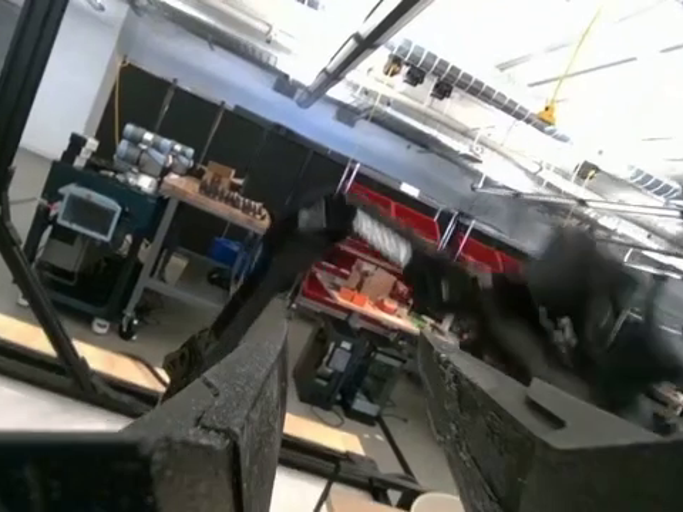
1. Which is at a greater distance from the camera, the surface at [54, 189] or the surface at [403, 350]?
surface at [403, 350]
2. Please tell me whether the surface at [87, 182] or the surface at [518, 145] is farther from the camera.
surface at [518, 145]
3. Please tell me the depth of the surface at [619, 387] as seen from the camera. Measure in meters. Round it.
0.3
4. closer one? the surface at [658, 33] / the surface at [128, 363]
surface at [128, 363]
